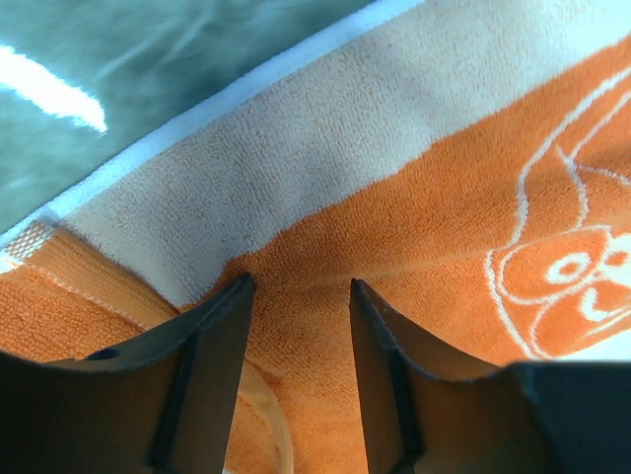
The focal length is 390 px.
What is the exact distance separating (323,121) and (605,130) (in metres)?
0.120

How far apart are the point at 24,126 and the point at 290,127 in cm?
7.4

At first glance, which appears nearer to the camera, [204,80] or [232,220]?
[204,80]

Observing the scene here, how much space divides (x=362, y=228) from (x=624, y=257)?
145mm

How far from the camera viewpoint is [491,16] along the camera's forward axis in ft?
0.405

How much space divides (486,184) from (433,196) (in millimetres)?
24

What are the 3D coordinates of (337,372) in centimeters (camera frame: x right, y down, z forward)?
(1.1, 6.3, 18.4)

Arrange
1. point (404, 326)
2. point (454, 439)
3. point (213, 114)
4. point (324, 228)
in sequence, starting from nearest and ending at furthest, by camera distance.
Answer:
1. point (454, 439)
2. point (404, 326)
3. point (213, 114)
4. point (324, 228)

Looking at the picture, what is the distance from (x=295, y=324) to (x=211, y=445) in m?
0.067

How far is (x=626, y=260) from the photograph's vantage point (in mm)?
194

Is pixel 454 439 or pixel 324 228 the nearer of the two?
pixel 454 439

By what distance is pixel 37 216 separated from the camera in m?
0.115

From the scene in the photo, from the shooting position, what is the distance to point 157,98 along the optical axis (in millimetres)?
109

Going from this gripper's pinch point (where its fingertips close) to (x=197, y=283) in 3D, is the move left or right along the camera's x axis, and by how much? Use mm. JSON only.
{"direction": "left", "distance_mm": 36}

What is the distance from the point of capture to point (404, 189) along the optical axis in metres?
0.145

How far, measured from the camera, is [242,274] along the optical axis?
0.143 metres

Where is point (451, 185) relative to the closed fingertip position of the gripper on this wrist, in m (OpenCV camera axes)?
(0.060, -0.039, 0.002)

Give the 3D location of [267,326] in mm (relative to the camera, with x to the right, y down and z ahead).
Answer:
(-19, 36, 159)

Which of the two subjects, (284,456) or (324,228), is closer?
(324,228)

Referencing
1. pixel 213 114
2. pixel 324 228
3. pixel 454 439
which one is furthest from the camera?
pixel 324 228

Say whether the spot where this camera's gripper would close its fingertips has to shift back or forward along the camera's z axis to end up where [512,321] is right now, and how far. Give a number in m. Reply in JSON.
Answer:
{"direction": "forward", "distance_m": 0.047}

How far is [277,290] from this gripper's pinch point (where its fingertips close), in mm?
9

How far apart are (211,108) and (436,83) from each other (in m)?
0.075

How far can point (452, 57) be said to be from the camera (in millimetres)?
128

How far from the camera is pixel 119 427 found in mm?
58

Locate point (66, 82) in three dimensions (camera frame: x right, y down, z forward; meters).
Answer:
(-0.066, -0.042, 0.101)

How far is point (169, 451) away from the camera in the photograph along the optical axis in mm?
73
